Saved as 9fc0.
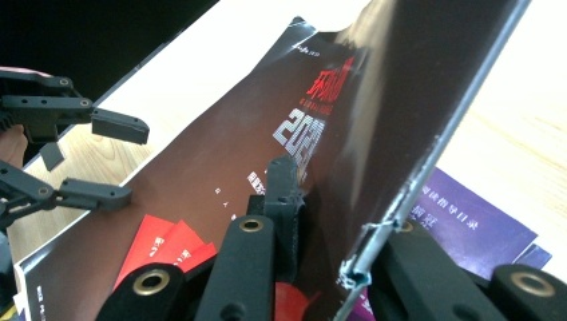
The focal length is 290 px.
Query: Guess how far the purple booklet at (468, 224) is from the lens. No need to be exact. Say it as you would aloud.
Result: Fourteen centimetres
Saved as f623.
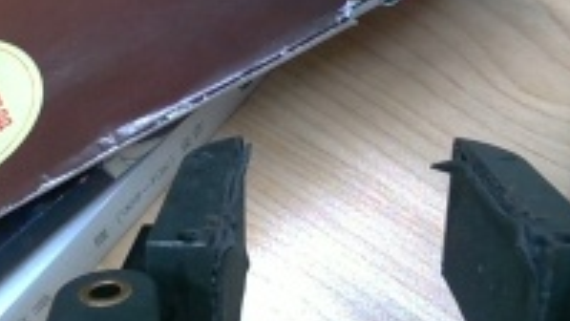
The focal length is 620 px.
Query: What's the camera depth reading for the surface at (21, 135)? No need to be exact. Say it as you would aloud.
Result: Thirteen centimetres
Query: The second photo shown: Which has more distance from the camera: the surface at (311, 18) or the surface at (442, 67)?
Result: The surface at (442, 67)
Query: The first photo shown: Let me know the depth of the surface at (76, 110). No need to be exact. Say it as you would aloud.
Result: Twenty-one centimetres
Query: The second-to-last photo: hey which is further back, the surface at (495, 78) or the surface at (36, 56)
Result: The surface at (36, 56)
